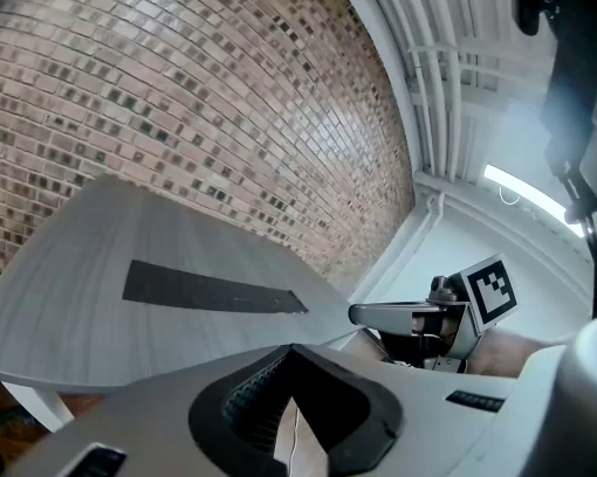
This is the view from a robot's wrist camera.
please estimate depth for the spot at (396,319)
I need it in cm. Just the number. 17
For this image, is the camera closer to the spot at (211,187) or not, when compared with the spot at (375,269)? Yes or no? Yes
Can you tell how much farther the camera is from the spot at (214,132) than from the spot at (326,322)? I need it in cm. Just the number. 14
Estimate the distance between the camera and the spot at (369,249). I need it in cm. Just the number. 235
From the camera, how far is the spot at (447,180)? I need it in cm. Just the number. 189
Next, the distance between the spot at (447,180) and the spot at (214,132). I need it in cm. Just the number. 263
